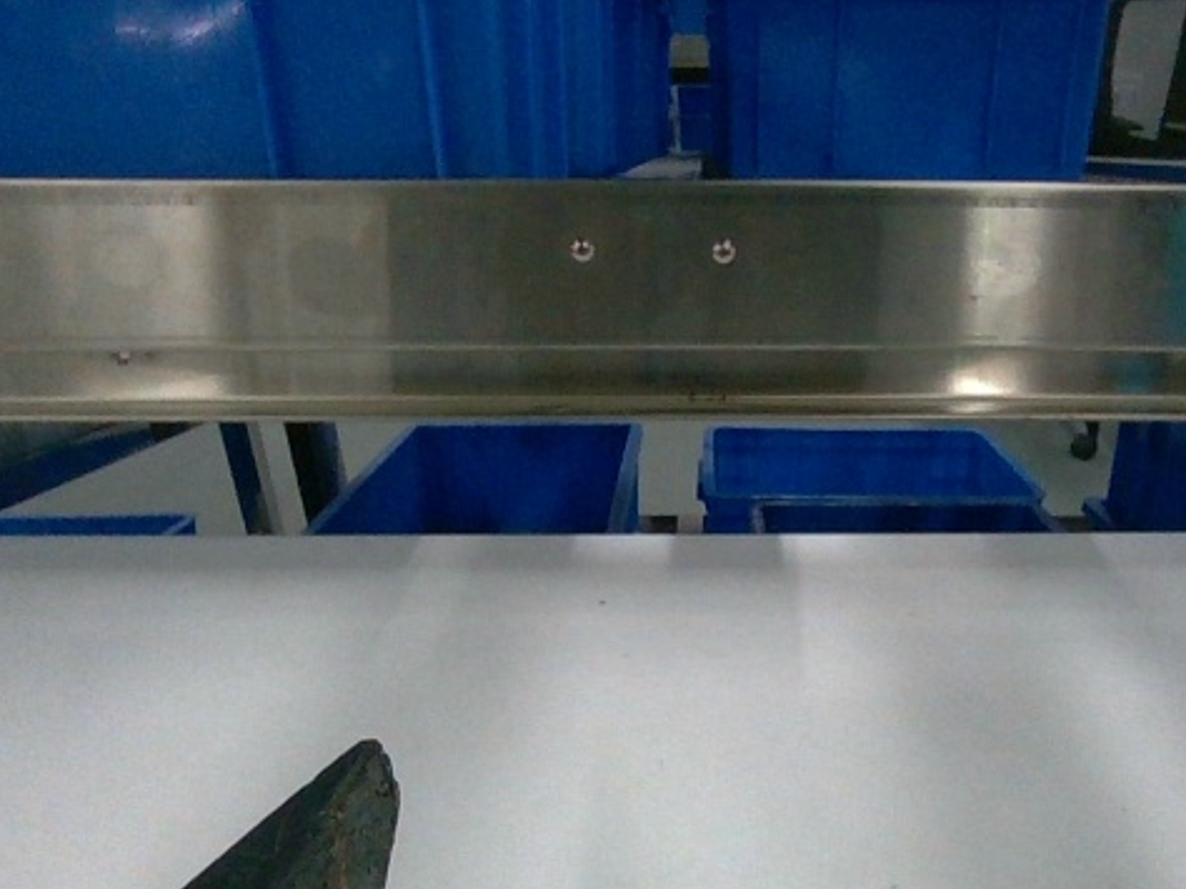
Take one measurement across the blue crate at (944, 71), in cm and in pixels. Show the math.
Real size ≈ 31.7 cm
Edge pixels: (714, 71), (1099, 71)
Apparent size = 1099 − 714 = 385 px
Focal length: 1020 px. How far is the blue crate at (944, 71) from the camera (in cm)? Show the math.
Depth = focal length × real size / apparent size = 1020 × 31.7 / 385 = 84.0 cm
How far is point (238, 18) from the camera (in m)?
0.379
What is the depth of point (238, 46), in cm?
38.3
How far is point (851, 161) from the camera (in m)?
0.865
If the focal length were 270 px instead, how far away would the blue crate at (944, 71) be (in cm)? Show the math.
Depth = focal length × real size / apparent size = 270 × 31.7 / 385 = 22.2 cm
